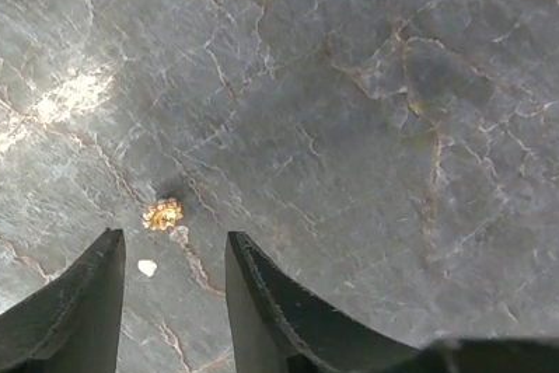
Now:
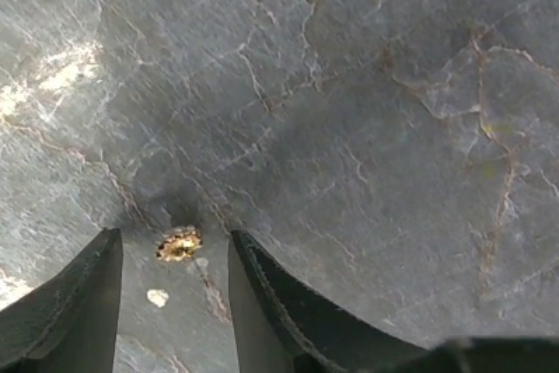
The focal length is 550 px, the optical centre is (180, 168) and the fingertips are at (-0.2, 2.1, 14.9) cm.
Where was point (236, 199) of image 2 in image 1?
[210, 174]
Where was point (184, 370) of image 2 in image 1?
[173, 337]
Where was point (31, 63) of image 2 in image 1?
[36, 62]
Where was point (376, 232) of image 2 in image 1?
[331, 200]
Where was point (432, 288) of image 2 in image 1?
[384, 251]
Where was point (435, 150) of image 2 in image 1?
[373, 126]
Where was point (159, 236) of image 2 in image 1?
[146, 209]
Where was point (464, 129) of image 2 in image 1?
[395, 108]
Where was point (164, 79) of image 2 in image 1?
[146, 72]
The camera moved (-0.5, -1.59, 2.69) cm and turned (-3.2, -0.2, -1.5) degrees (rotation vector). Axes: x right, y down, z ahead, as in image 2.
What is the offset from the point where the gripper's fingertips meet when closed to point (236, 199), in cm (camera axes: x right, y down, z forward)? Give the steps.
In image 1: (210, 174)
Lens distortion: small
Corrected for the turn = (210, 174) rotated by (3.2, 0.2, 1.5) degrees = (212, 144)
Parallax in y = 144 - 199 = -55 px
Pixels from centre = 144 - 168 = -24 px
Depth = (focal length * move down - pixels from centre * move ahead) / parallax = (550 * (-1.59) - (-24) * 2.69) / (-55) = (-874.5 - (-64.56)) / (-55) = -809.94 / (-55) = 14.7 cm
Right of the camera = (x - centre x) * depth / focal length = (236 - 180) * 14.7 / 550 = 1.5 cm
Down from the camera = (y - centre y) * depth / focal length = (199 - 168) * 14.7 / 550 = 0.8 cm
From the fingertips = (right, down, depth) - fingertips = (1.5, 0.8, 14.7) - (-0.2, 2.1, 14.9) = (1.7, -1.3, -0.2) cm
Between the fingers? maybe
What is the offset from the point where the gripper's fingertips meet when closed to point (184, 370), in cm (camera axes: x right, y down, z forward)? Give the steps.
In image 1: (173, 337)
Lens distortion: small
Corrected for the turn = (173, 337) rotated by (3.2, 0.2, 1.5) degrees = (171, 304)
Parallax in y = 304 - 370 = -66 px
Pixels from centre = 304 - 168 = 136 px
Depth = (focal length * move down - pixels from centre * move ahead) / parallax = (550 * (-1.59) - 136 * 2.69) / (-66) = (-874.5 - 365.84) / (-66) = -1240.34 / (-66) = 18.8 cm
Right of the camera = (x - centre x) * depth / focal length = (184 - 180) * 18.8 / 550 = 0.1 cm
Down from the camera = (y - centre y) * depth / focal length = (370 - 168) * 18.8 / 550 = 6.9 cm
From the fingertips = (right, down, depth) - fingertips = (0.1, 6.9, 18.8) - (-0.2, 2.1, 14.9) = (0.3, 4.8, 3.9) cm
Between the fingers? no
